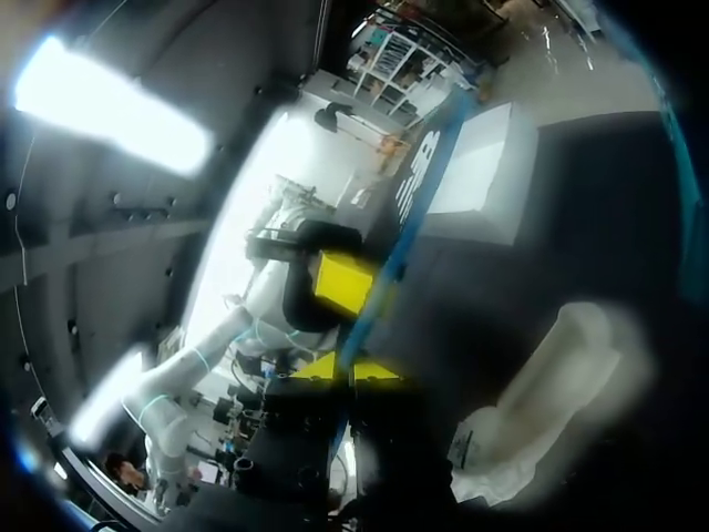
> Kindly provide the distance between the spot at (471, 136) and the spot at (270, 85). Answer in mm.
5024 mm
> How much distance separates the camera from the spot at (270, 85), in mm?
3535 mm
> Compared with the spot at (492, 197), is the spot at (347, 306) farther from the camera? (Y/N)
N
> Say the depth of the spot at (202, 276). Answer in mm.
3868 mm
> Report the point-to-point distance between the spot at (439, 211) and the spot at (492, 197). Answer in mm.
124 mm
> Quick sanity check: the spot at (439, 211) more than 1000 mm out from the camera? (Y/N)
N
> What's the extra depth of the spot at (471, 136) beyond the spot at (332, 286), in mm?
277 mm
